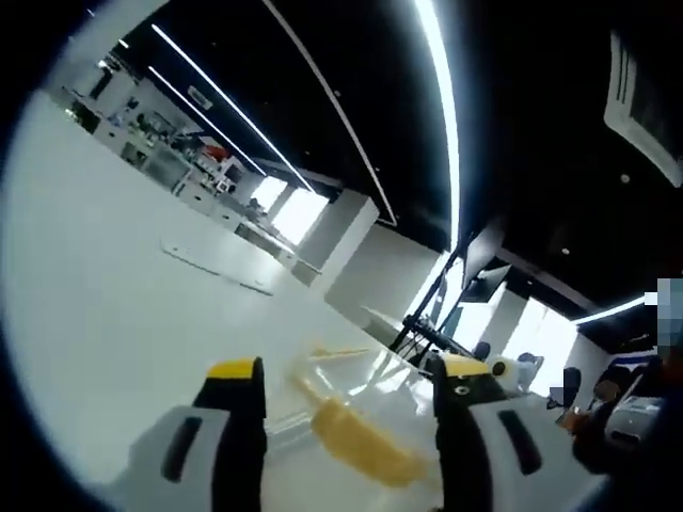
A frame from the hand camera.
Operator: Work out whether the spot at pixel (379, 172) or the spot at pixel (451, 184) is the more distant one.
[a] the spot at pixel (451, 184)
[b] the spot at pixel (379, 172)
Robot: b
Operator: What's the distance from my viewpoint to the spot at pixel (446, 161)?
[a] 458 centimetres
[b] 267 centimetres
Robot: b
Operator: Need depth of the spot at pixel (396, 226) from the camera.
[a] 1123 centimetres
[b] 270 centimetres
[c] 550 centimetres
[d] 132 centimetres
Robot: c
